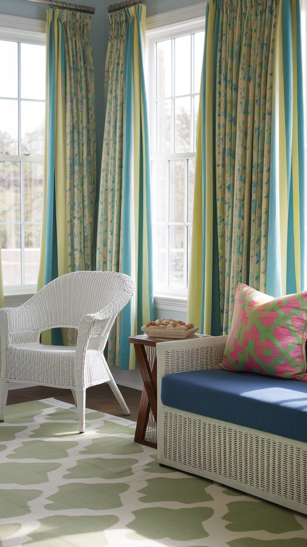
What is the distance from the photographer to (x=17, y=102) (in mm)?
5023

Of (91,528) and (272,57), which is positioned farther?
(272,57)

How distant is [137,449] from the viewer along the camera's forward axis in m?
3.46

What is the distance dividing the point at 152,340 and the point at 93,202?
2.09 meters

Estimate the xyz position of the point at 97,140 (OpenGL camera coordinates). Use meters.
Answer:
(-0.46, 1.10, -5.42)

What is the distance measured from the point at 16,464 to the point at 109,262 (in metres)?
2.06

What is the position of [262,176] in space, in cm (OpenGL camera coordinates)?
(63, 57, -382)

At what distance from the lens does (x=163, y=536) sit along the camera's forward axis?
245 cm

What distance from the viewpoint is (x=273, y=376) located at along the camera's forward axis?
10.1 feet

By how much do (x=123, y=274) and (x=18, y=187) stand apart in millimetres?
1422

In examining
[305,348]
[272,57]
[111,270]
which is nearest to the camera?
[305,348]

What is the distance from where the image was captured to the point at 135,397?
15.4ft

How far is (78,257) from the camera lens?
201 inches

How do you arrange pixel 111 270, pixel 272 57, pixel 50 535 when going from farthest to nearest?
pixel 111 270
pixel 272 57
pixel 50 535

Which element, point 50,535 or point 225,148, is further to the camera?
point 225,148

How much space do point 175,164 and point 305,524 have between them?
2.94 meters

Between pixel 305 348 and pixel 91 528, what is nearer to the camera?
pixel 91 528

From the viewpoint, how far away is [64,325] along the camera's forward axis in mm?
4381

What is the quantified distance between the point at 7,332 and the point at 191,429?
1468 mm

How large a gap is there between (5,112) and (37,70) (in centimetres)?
45

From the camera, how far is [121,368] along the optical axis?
16.1 feet

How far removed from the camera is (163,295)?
16.1 feet

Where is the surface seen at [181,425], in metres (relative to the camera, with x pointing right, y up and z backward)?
(0.13, -0.73, -3.13)
